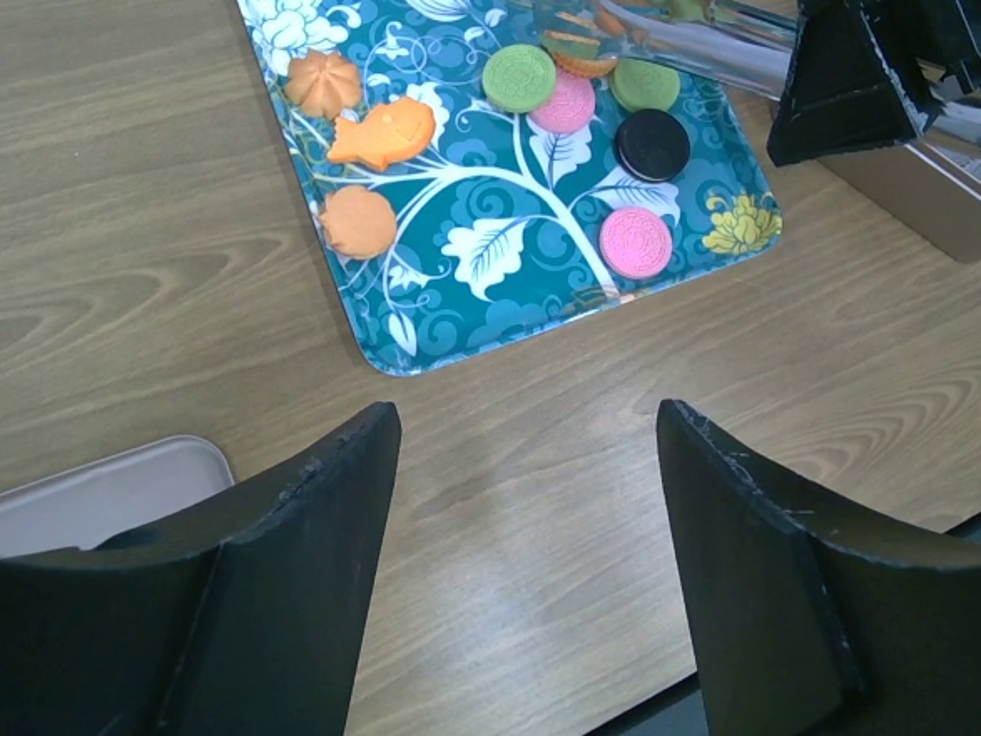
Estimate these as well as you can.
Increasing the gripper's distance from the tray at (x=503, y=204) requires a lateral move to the right.
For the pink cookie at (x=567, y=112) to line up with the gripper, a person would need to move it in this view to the left.
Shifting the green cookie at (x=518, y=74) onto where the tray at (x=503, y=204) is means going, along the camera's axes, 0.3 inches left, 3.1 inches down and 0.3 inches back.
